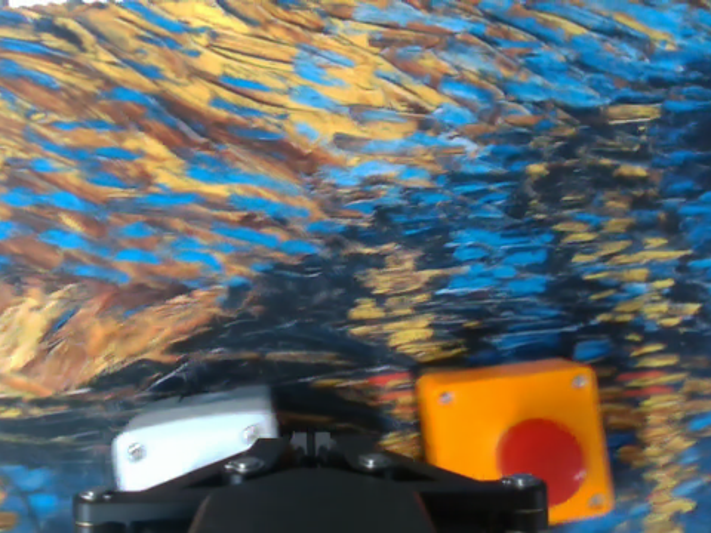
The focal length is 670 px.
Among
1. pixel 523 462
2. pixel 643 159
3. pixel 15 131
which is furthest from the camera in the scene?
pixel 643 159

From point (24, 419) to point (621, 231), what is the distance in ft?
1.145

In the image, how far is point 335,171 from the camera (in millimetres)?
375

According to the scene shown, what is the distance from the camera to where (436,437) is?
0.318 meters

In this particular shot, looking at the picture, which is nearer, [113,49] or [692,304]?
[113,49]

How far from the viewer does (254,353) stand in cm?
37.1

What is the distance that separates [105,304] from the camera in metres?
0.363

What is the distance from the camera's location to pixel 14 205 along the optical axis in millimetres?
358

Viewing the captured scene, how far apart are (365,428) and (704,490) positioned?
0.200 meters

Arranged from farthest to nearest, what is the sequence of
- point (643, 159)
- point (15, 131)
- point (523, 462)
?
point (643, 159) → point (15, 131) → point (523, 462)

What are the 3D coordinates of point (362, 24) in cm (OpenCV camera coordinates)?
(0.4, -13.6, 37.5)

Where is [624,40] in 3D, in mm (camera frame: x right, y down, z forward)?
(153, -129, 391)

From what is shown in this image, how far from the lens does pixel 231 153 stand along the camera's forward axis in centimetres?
36.9

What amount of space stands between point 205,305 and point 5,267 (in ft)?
0.360

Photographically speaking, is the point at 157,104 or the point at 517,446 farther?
the point at 157,104

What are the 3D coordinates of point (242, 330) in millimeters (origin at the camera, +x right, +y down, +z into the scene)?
(-63, 36, 370)

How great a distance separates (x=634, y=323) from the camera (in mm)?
393

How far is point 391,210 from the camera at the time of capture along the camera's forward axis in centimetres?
37.8

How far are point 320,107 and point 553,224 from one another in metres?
0.148

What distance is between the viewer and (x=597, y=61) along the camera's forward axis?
1.278 feet

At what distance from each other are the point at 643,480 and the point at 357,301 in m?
0.193

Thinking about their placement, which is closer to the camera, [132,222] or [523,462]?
[523,462]

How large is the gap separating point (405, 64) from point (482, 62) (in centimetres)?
4.4
